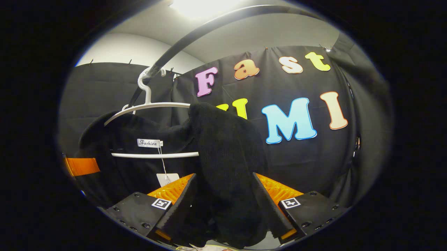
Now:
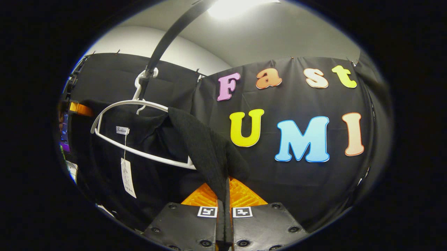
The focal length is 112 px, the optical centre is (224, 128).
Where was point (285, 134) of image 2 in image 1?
[271, 117]
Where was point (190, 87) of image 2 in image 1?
[167, 87]
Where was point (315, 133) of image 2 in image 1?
[299, 113]
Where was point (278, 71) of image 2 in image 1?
[254, 62]
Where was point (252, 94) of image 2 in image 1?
[232, 86]
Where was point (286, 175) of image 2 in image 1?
[281, 154]
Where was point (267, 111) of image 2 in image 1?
[250, 99]
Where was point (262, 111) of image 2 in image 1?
[245, 100]
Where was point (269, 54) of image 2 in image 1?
[239, 45]
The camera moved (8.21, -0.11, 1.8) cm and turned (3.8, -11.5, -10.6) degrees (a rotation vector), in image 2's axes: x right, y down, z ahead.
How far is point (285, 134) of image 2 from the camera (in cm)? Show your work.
Same point in image 1: (271, 117)
Lens distortion: too large to triangulate
Depth: about 60.2 cm
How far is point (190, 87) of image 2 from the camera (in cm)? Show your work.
Same point in image 1: (167, 87)
Lens distortion: too large to triangulate
Depth: about 120.1 cm
